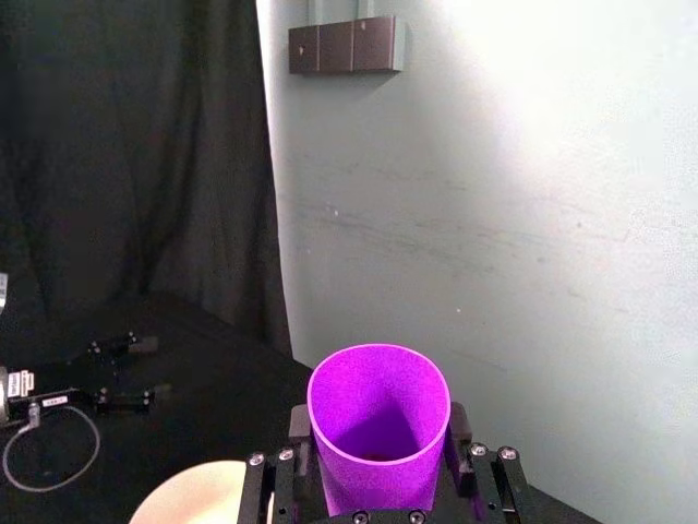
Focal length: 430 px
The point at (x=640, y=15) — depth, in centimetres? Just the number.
55.1
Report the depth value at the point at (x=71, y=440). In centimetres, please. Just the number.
53.2
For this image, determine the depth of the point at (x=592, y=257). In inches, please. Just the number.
25.8
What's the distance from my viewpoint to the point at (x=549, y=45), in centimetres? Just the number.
62.4
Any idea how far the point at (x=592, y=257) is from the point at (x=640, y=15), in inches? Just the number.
12.9
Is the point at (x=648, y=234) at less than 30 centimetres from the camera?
no
